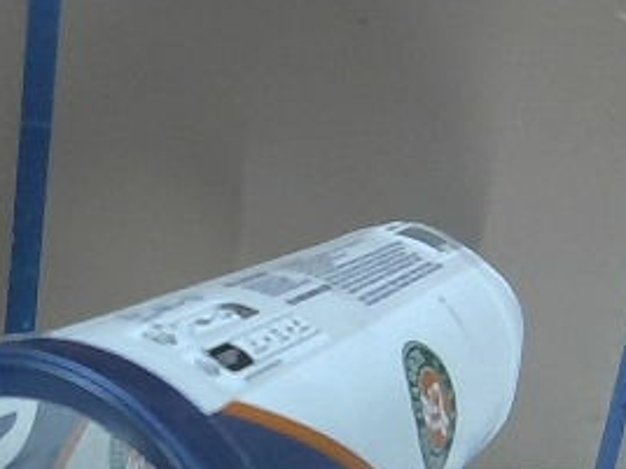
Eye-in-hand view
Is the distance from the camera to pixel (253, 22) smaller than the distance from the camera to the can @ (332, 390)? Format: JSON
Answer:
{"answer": false}
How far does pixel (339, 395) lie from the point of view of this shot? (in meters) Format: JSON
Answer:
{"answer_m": 0.188}
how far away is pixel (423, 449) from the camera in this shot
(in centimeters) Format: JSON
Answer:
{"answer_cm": 21.1}
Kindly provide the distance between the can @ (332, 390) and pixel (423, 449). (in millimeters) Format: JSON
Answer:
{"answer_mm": 33}
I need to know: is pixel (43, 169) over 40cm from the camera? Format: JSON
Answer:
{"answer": false}
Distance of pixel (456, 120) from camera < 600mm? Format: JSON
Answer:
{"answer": true}
